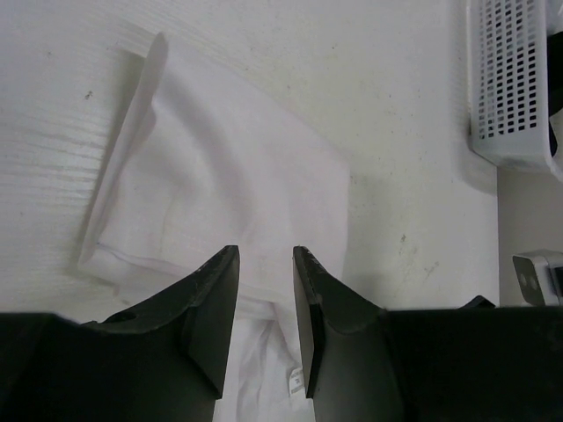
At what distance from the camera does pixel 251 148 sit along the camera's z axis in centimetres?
20.7

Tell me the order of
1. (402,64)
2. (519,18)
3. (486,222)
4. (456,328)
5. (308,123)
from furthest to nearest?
(486,222) > (519,18) > (402,64) > (308,123) > (456,328)

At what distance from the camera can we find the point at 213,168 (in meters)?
0.196

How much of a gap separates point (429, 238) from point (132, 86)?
0.386 meters

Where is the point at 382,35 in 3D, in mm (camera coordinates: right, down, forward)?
(117, -197, 372)

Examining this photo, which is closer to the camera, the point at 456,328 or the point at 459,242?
the point at 456,328

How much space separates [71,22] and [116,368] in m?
0.184

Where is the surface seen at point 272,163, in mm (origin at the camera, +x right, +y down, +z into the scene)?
(-2, -34, 222)

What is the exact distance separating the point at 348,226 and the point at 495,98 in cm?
37.4

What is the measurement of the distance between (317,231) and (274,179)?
58 millimetres

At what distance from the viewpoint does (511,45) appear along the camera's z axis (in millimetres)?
494

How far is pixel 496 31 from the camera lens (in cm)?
51.5

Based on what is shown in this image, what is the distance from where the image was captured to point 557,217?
0.624 m

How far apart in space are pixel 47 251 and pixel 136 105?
0.084 m

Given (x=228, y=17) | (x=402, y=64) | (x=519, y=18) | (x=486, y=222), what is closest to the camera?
(x=228, y=17)

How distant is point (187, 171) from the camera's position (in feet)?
0.614

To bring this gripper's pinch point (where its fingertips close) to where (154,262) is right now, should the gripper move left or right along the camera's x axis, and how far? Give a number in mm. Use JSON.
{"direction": "left", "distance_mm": 57}

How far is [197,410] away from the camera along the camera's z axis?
8.4cm

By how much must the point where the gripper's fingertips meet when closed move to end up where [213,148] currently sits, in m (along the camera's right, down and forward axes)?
(-0.029, -0.054, 0.041)

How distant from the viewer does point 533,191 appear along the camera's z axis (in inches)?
25.60

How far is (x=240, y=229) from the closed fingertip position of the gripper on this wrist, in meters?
0.065

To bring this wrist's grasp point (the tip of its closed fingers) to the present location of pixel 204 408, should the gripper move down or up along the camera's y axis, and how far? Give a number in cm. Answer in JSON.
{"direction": "down", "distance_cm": 3.5}

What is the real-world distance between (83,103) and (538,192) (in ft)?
2.505

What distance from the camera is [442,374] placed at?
30mm

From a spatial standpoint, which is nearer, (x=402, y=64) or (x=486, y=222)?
(x=402, y=64)

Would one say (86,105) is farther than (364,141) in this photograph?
No

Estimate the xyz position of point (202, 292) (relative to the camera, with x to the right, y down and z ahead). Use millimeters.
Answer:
(-20, 21, 94)
